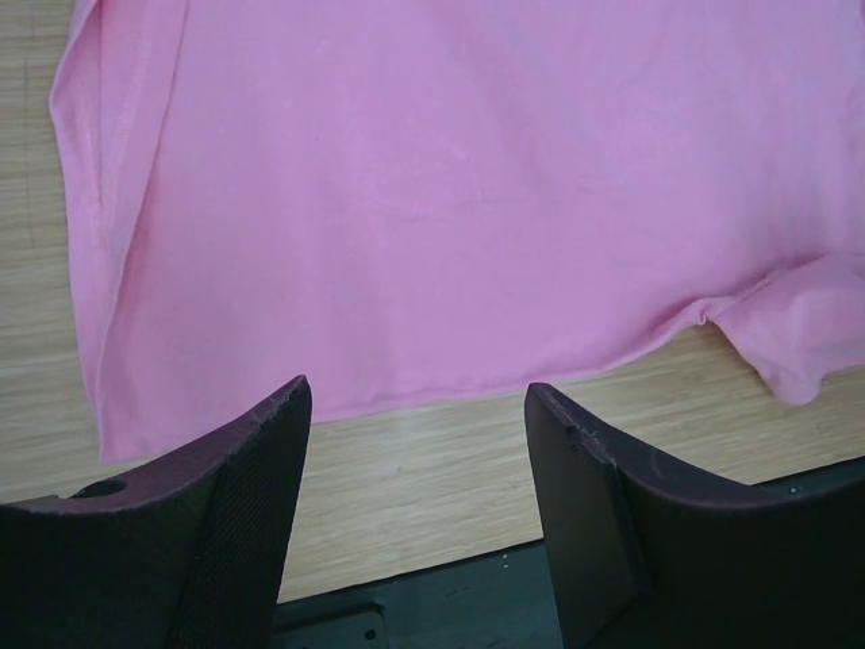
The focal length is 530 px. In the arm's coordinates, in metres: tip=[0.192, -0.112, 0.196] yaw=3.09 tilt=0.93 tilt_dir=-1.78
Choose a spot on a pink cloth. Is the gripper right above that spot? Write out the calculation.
Pink cloth: pixel (400, 202)
Where the gripper would land: (364, 366)
Gap right in the image ≈ 0.022 m
Gap up in the image ≈ 0.103 m
Image right, in the arm's axes = (cos(yaw), sin(yaw)) = (cos(3.09), sin(3.09)) = (-0.999, 0.052)
Image up, in the arm's axes = (-sin(yaw), cos(yaw)) = (-0.052, -0.999)
Move = gap right × image right + gap up × image up = 0.022 × (-0.999, 0.052) + 0.103 × (-0.052, -0.999) = (-0.027, -0.102) m
Goal = tip + move = (0.192, -0.112) + (-0.027, -0.102) = (0.165, -0.214) m
Length of the move = √((-0.027)² + (-0.102)²) = 0.106 m
Lined up (within 0.02 m)? 0.106 ≥ 0.02, so no
